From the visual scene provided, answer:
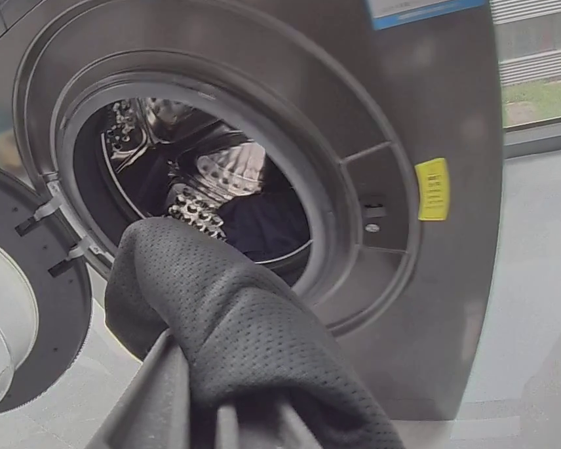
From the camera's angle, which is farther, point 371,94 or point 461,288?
point 461,288

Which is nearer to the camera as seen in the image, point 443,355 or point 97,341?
point 443,355

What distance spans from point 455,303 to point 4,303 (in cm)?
51.7

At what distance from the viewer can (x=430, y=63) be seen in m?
0.187

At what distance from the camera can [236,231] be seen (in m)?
0.531

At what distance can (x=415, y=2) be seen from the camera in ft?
0.539

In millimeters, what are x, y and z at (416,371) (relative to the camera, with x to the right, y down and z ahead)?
(174, 187, 425)

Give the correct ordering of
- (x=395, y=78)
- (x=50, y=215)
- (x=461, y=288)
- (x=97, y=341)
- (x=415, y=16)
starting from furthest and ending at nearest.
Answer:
(x=97, y=341) > (x=50, y=215) > (x=461, y=288) > (x=395, y=78) > (x=415, y=16)

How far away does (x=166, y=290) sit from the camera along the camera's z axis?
0.091 meters

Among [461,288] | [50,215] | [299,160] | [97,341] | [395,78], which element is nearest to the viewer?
[395,78]

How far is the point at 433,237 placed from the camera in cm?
27.7

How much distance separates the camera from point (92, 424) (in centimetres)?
65.6

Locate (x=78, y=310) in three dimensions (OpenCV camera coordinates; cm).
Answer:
(-28.4, 13.8, 44.2)

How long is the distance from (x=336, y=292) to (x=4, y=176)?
1.370 feet

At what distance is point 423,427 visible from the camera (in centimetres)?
53.3

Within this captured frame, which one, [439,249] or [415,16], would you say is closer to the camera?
[415,16]

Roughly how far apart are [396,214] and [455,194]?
0.157 ft

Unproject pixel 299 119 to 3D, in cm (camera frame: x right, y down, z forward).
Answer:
(1.6, -7.5, 24.2)

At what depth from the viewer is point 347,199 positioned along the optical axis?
279 mm

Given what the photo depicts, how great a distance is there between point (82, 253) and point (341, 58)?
0.419 m

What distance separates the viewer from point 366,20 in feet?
0.580

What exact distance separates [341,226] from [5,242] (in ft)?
1.308

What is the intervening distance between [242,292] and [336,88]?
170mm
